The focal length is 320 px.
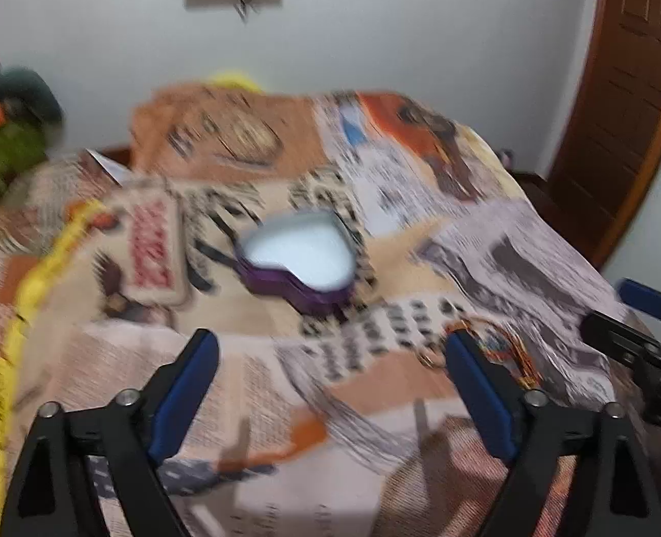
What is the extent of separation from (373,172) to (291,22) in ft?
3.61

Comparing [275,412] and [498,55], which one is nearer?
[275,412]

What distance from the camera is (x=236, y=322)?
235mm

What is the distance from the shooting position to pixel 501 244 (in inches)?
12.06

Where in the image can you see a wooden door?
(638,73)

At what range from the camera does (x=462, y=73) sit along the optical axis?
1.30 metres

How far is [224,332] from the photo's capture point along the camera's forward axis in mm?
224

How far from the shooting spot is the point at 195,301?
9.68 inches

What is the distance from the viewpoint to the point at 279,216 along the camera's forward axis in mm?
286

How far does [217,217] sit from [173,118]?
31.4 centimetres

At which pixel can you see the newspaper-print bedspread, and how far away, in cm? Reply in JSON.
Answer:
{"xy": [280, 379], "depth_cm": 20.2}

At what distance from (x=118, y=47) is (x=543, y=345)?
5.337 ft

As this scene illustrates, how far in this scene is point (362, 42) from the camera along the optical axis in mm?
1137

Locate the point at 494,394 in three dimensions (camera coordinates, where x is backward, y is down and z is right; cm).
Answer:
(-7.4, 3.6, 4.5)

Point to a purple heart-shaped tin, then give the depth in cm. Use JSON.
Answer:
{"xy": [303, 259], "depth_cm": 25.8}

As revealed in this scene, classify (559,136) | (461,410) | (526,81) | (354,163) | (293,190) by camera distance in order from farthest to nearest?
(559,136) → (526,81) → (354,163) → (293,190) → (461,410)

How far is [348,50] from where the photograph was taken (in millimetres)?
1157

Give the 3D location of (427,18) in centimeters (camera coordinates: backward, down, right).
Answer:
(-107.2, -116.4, 45.6)

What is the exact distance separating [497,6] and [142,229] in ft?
6.04

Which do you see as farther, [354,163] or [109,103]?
[109,103]
